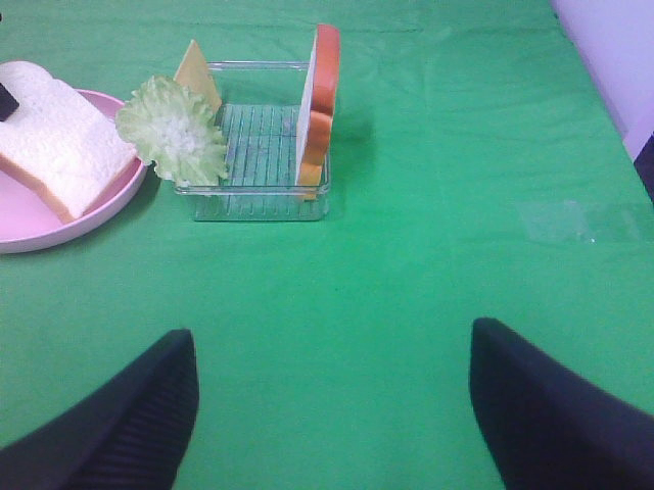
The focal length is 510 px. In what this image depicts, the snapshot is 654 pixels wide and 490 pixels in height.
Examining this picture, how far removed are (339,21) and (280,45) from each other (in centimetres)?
9.7

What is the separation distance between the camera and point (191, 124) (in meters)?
0.468

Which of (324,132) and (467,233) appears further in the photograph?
(467,233)

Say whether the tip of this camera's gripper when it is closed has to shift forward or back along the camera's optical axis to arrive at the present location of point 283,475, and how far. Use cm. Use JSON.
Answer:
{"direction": "forward", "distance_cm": 20.3}

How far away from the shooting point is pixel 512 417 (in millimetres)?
98

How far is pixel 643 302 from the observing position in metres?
0.410

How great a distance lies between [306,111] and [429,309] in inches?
7.80

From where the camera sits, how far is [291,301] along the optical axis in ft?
1.328

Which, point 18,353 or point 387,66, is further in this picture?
point 387,66

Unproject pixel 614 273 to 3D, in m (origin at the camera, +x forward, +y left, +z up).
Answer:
(0.429, -0.239, -0.039)

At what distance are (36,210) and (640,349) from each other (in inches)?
19.63

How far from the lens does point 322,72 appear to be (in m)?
0.397

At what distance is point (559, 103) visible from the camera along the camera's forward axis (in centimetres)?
58.1

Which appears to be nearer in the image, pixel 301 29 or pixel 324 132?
pixel 324 132

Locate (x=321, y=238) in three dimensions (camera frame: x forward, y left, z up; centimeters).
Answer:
(44.8, 0.5, -1.1)

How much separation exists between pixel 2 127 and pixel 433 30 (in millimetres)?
514

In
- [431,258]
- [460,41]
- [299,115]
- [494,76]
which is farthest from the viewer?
[460,41]

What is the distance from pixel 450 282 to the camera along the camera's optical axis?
1.376 ft

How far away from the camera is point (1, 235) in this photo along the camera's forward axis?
43.4 cm

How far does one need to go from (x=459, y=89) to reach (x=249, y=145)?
25.5 centimetres

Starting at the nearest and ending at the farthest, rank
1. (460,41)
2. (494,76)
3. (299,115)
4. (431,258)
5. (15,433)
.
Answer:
(15,433)
(431,258)
(299,115)
(494,76)
(460,41)

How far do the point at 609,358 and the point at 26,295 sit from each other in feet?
1.465

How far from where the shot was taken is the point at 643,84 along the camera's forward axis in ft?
1.767

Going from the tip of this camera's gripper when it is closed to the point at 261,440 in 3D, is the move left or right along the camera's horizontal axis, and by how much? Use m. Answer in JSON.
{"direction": "left", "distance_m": 0.043}

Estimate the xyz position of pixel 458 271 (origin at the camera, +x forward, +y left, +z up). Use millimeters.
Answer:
(427, -109, -38)

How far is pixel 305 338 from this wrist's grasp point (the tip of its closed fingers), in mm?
269

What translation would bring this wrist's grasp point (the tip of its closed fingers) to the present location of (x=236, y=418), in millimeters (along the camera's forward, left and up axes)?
(225, 61, -98)
